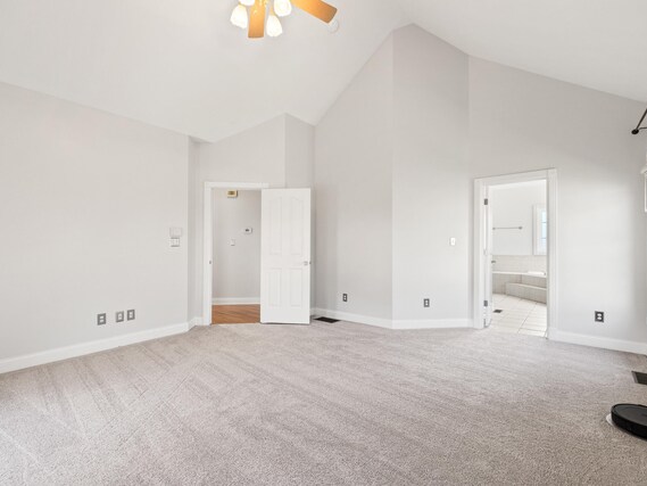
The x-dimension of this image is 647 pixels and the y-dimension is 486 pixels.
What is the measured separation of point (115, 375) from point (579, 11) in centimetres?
487

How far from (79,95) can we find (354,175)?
3328mm

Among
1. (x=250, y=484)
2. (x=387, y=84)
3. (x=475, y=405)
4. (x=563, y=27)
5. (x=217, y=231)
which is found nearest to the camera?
(x=250, y=484)

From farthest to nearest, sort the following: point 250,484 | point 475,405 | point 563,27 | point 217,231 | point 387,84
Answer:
point 217,231
point 387,84
point 563,27
point 475,405
point 250,484

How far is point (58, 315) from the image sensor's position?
10.9ft

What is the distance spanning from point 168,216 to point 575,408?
4.47 metres

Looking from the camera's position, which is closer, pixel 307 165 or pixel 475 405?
pixel 475 405

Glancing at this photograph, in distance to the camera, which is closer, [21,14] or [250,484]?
[250,484]

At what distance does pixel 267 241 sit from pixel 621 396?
404 cm

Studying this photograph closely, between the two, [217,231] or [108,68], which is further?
[217,231]

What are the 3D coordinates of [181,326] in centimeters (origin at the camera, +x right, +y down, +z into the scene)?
(-185, 108, 429)

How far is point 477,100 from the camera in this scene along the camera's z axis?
4444 millimetres

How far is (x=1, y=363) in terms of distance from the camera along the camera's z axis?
2.96 m

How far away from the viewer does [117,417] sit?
86.8 inches

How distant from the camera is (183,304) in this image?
436 centimetres

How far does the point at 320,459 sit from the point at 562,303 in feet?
11.6

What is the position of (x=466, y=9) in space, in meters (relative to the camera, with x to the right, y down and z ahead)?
(1.49, -2.42, 3.40)

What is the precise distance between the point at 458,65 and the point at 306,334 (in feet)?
13.7

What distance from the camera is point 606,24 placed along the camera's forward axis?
8.32 ft

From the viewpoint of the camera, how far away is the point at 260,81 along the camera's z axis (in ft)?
13.5

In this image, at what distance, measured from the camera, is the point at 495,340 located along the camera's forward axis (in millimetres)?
3903

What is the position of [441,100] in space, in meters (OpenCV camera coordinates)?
(1.62, -1.95, 4.48)

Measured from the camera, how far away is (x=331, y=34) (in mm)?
4030
